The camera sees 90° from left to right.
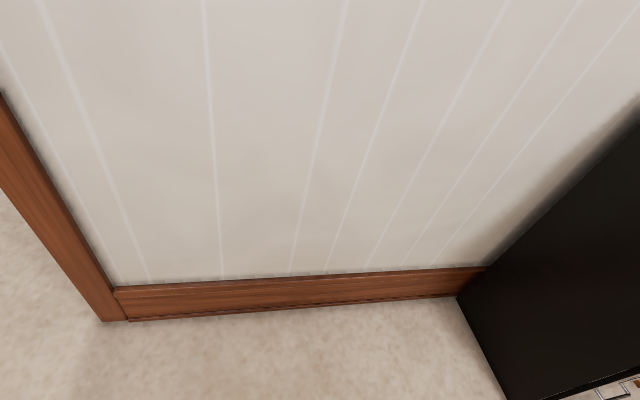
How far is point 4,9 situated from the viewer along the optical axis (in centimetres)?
42.6

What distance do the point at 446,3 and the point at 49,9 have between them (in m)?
0.576

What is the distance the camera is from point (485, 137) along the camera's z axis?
74.5 cm

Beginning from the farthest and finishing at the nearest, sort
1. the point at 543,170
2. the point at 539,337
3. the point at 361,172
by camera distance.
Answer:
the point at 539,337 → the point at 543,170 → the point at 361,172

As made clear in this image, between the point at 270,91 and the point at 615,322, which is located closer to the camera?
the point at 270,91

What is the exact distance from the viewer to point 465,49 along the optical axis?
1.886 ft

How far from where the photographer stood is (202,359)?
103.9cm

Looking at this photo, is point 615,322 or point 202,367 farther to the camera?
point 202,367

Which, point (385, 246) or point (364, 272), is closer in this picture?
point (385, 246)

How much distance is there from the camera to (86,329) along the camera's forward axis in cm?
103.7

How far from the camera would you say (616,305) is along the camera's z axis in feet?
2.609

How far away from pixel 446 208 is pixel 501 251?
17.30 inches

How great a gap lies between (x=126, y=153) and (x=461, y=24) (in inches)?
25.64

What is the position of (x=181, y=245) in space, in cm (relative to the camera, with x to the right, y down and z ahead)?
(-37.1, 12.2, 85.9)

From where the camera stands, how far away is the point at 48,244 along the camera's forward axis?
2.431ft

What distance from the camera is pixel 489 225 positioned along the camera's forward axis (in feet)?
3.418

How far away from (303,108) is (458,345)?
3.649ft

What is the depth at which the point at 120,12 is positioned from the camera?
450 mm

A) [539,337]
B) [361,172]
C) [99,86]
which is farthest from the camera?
[539,337]

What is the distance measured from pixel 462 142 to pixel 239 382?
3.147 ft

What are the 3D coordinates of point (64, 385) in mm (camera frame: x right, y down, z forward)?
(-740, 537, 929)

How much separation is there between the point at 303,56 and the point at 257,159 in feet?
0.779

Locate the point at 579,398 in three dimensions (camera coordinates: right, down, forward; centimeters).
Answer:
(95.1, 72.8, 117.6)
